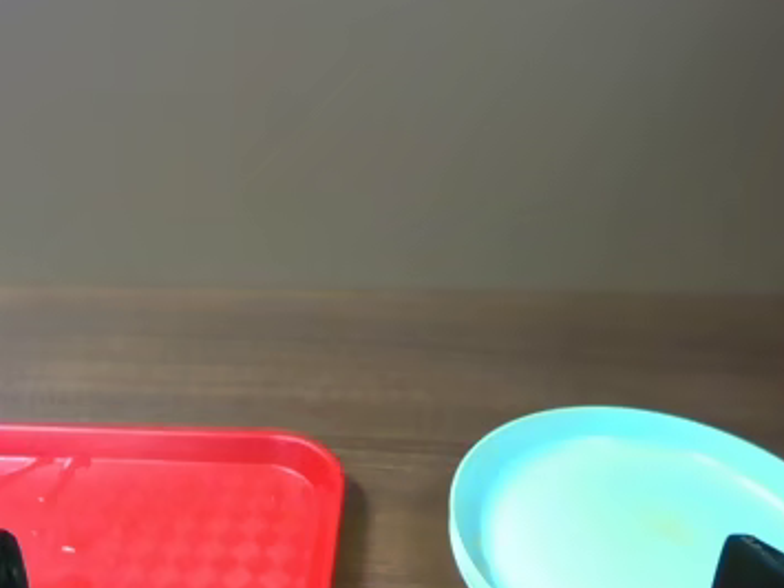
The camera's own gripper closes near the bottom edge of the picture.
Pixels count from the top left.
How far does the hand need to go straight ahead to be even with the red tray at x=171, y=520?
About 21.8 cm.
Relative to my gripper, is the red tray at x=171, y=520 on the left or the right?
Left.
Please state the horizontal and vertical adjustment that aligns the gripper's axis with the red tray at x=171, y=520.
10.4 cm to the left, 18.4 cm down.
